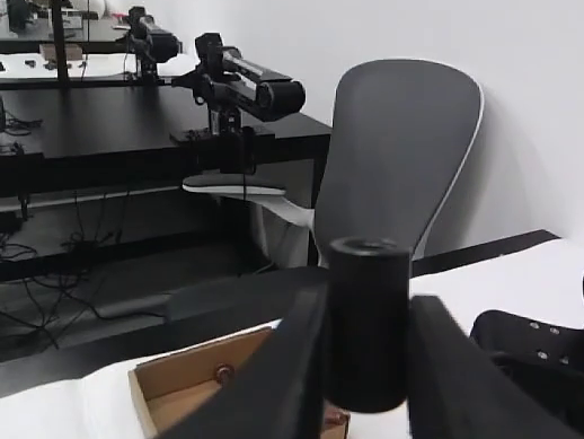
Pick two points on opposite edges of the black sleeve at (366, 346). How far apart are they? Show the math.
True size ≈ 3.4 cm
Opposite edges: (366, 412), (368, 238)
Apparent size = √((368 - 366)² + (412 - 238)²) = 174 px
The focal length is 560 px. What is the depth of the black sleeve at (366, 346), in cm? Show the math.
Depth = focal length × true size / apparent size = 560 × 3.4 / 174 = 10.9 cm
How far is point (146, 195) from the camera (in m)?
2.625
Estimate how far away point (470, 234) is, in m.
1.187
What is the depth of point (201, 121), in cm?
160.6
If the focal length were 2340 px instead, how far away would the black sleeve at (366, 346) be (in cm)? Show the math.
Depth = focal length × true size / apparent size = 2340 × 3.4 / 174 = 45.7 cm
